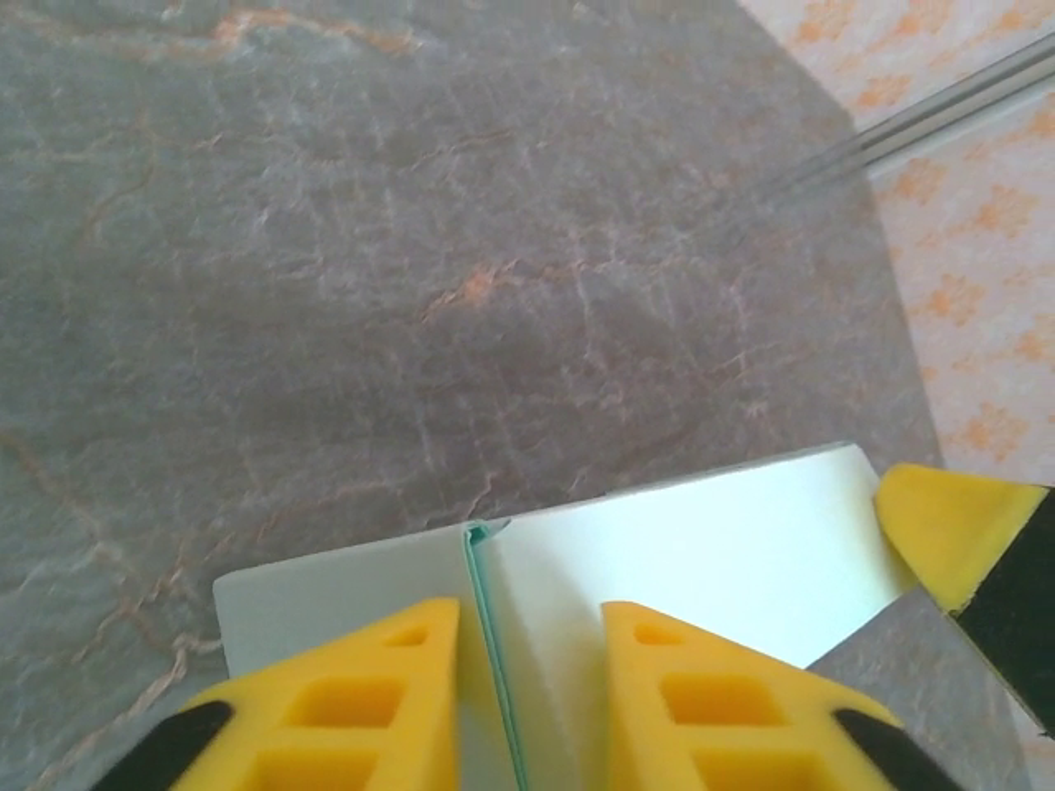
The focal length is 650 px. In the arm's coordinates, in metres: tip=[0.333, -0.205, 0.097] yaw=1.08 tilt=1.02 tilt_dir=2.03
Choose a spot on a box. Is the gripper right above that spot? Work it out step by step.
Box: at (693, 546)
Spot straight below the gripper: (527, 636)
Gap right in the image ≈ 0.035 m
Gap up in the image ≈ 0.014 m
Image right, in the arm's axes = (cos(yaw), sin(yaw)) = (cos(1.08), sin(1.08)) = (0.471, 0.882)
Image up, in the arm's axes = (-sin(yaw), cos(yaw)) = (-0.882, 0.471)
Move = gap right · image right + gap up · image up = 0.035 · (0.471, 0.882) + 0.014 · (-0.882, 0.471) = (0.004, 0.037) m
Goal = tip + move = (0.333, -0.205) + (0.004, 0.037) = (0.337, -0.168) m
Distance to move = √(0.004² + 0.037²) = 0.037 m
Lined up (within 0.02 m)? 0.037 ≥ 0.02, so no
